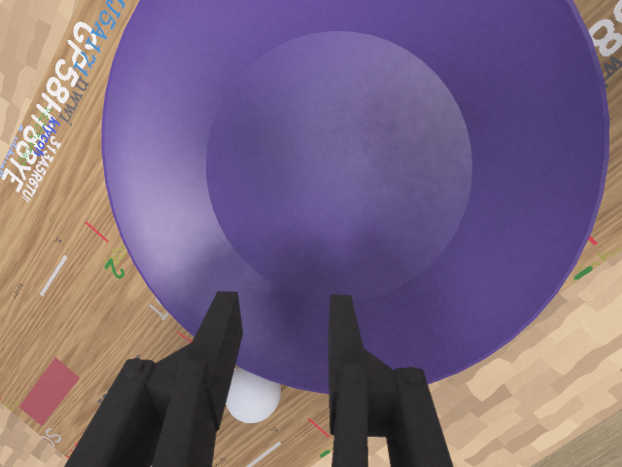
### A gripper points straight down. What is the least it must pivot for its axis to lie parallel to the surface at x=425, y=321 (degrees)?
61 deg

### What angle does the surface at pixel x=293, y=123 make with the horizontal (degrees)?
0 deg

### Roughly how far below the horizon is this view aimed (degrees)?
70 deg

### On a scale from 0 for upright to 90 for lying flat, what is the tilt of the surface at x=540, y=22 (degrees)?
56 deg

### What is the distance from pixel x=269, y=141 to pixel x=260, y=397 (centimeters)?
16.7 cm

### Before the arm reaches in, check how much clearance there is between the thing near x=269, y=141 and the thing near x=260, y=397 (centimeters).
1.0 cm

